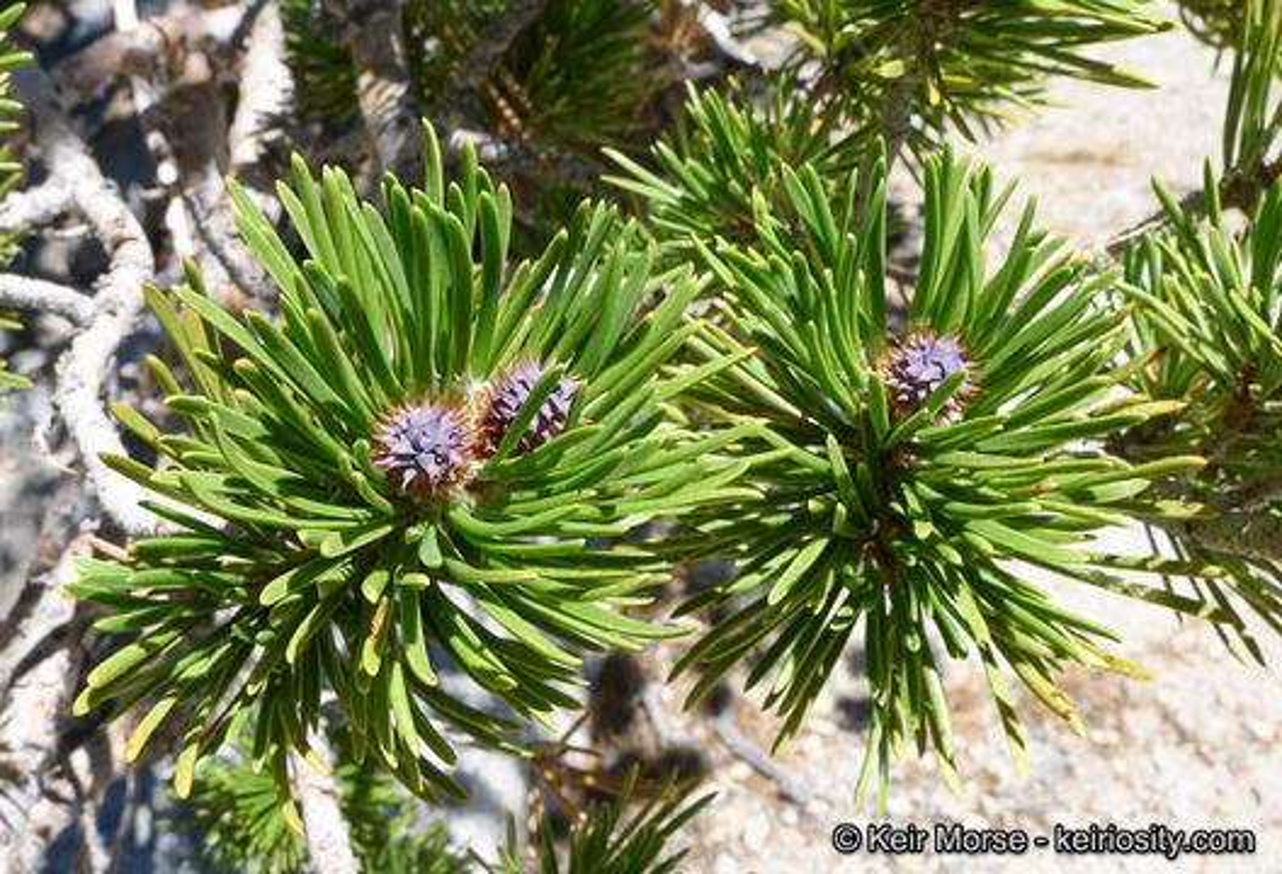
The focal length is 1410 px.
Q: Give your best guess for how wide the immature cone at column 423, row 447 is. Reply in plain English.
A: Around 1.5 centimeters, I'd say.
